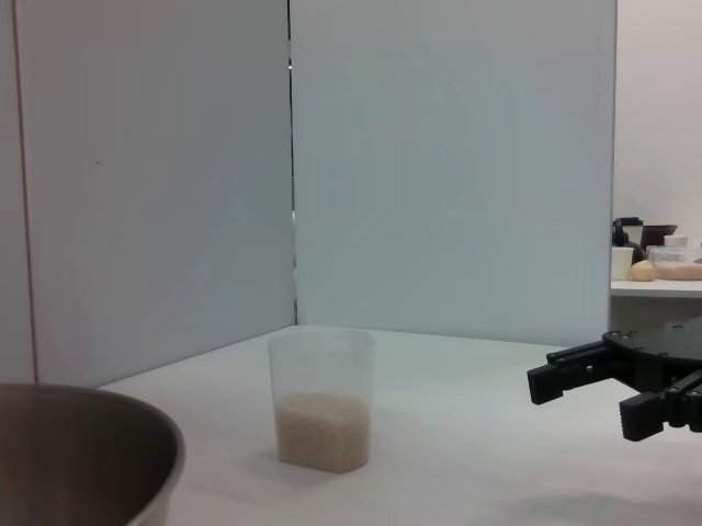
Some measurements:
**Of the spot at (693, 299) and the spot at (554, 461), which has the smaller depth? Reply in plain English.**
Comparing how far the spot at (693, 299) and the spot at (554, 461) are from the camera, the nearer is the spot at (554, 461).

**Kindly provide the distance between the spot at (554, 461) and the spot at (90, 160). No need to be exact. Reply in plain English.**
From the spot at (554, 461) to the spot at (90, 160) it is 46 centimetres.

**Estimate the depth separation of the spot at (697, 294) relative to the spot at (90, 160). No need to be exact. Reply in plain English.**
The spot at (697, 294) is farther from the camera than the spot at (90, 160) by 99 centimetres.

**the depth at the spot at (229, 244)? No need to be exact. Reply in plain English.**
Along the camera's viewing axis, the spot at (229, 244) is 77 centimetres out.

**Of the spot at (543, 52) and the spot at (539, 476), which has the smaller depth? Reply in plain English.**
Of the spot at (543, 52) and the spot at (539, 476), the shallower in depth is the spot at (539, 476).

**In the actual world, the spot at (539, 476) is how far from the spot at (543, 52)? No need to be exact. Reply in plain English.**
The 3D distance between the spot at (539, 476) and the spot at (543, 52) comes to 51 centimetres.

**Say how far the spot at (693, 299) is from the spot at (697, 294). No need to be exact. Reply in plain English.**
Measured in 3D, the distance from the spot at (693, 299) to the spot at (697, 294) is 5 centimetres.

